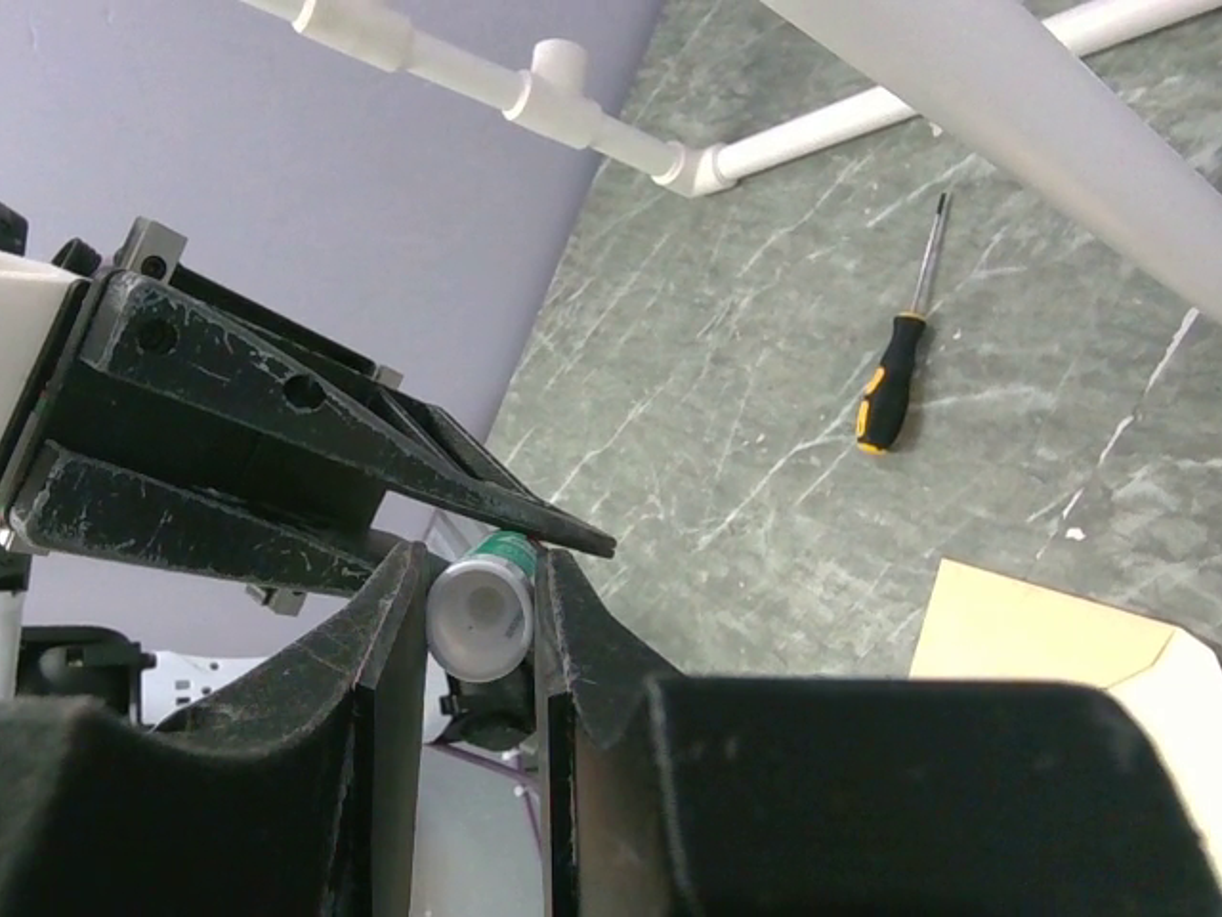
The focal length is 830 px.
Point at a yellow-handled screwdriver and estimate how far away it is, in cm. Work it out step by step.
Location: (881, 415)
Opposite edges: (868, 452), (946, 218)
Size in pixels = sqrt((946 - 868)^2 + (452 - 218)^2) = 247 px
Physical size ≈ 14.9 cm
Depth = focal length * physical size / size in pixels = 830 * 14.9 / 247 = 50.1 cm
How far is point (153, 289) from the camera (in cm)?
17.2
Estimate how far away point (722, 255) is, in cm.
63.4
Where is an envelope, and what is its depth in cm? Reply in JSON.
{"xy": [1016, 631], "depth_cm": 42.6}
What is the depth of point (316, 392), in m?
0.189
